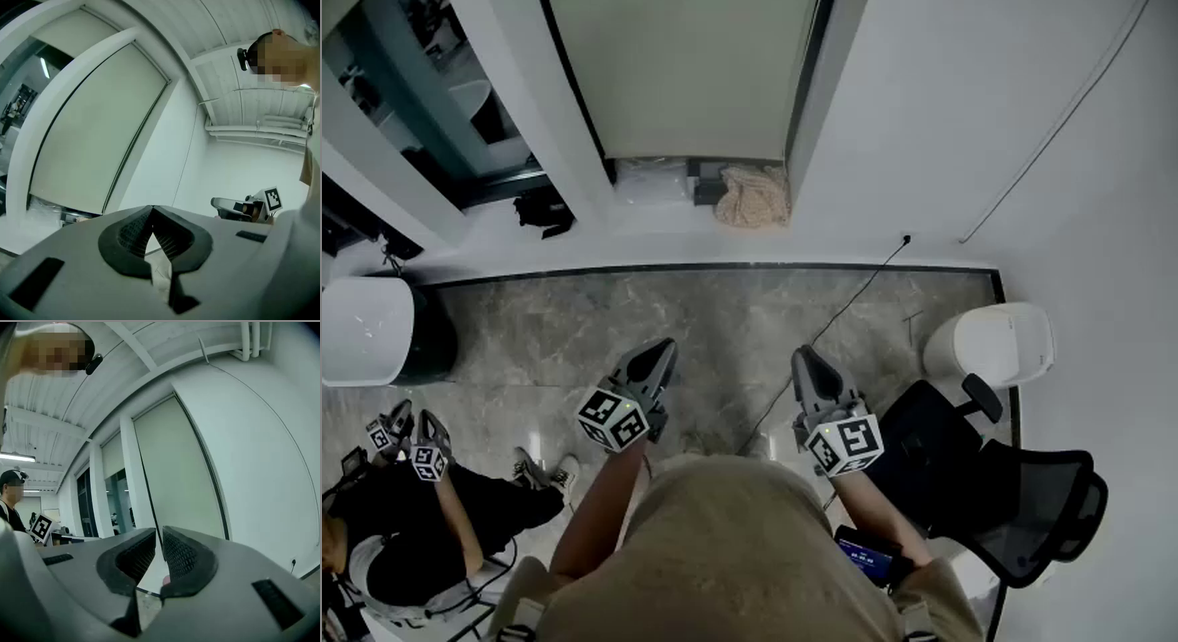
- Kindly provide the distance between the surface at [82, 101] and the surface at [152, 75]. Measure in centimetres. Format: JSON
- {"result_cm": 92.4}
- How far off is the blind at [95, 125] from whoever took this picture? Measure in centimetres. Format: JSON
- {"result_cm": 69.6}
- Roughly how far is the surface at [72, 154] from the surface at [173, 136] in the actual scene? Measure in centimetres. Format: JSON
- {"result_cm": 106.0}
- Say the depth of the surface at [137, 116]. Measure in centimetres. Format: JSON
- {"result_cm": 97.8}
